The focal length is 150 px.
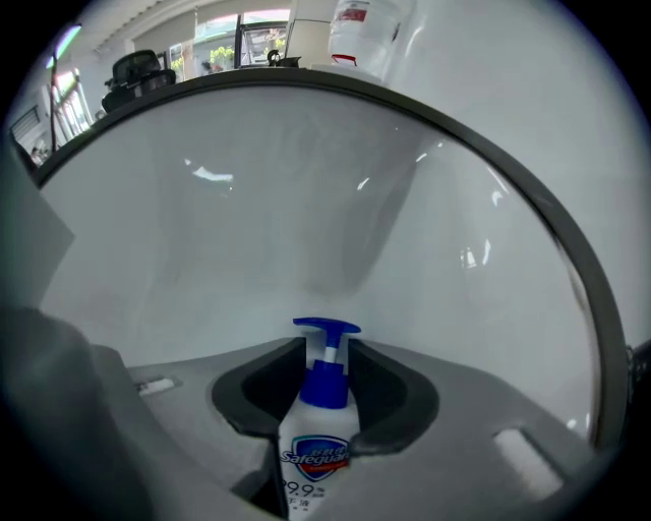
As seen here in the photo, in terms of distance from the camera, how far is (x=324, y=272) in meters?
0.098

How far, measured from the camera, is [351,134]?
85 millimetres

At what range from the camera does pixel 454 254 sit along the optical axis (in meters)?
0.076

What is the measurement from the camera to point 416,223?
0.088 meters

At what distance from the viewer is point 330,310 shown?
0.096 meters

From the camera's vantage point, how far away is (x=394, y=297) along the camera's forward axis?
8.9 centimetres

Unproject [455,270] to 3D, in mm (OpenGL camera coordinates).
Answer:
(77, -5, -77)

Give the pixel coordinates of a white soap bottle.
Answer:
(322, 432)

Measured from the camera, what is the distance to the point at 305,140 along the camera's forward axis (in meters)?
0.088

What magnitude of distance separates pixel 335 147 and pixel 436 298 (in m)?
0.116

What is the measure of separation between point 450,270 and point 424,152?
8.2 cm

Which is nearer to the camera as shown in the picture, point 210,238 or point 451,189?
point 451,189

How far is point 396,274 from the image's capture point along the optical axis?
0.296 feet

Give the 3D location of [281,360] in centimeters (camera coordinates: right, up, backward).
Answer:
(-2.4, -5.1, -7.0)

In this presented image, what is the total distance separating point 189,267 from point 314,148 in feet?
0.447

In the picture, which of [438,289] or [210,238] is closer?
[438,289]

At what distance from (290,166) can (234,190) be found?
0.045 meters
